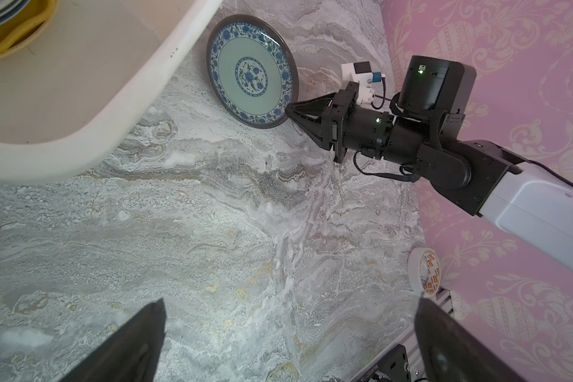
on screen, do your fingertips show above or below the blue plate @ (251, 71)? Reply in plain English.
The fingertips appear below the blue plate @ (251, 71) in the image.
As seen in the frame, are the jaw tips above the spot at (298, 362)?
Yes.
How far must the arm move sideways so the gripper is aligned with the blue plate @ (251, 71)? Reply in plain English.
Should be 5.2 centimetres left.
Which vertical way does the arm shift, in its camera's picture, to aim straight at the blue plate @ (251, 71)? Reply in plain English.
Up in the wrist-cam view.
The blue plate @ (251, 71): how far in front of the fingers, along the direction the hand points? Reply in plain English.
About 34.0 centimetres.
